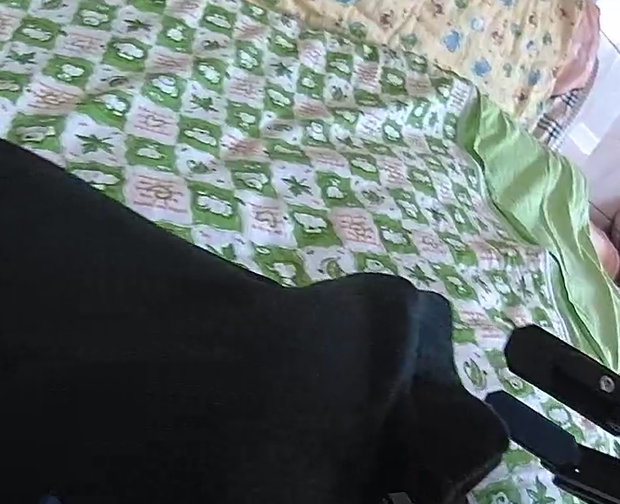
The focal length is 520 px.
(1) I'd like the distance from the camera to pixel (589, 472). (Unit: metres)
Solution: I'd say 0.218 m.
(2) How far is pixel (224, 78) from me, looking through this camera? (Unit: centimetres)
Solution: I'd estimate 48.7 cm.
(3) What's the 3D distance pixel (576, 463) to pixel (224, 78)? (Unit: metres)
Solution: Around 0.434 m, point to point.
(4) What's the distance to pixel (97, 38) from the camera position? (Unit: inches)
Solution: Looks like 16.3 in.
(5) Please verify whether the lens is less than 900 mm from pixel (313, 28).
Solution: Yes.
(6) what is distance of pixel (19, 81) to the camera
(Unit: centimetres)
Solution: About 32.5 cm from the camera.
